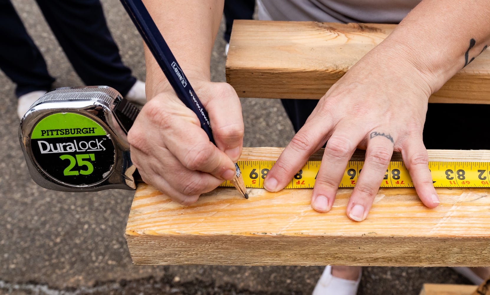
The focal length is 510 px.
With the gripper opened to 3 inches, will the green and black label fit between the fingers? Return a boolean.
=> true
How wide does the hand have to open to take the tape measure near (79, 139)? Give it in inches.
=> 3.1
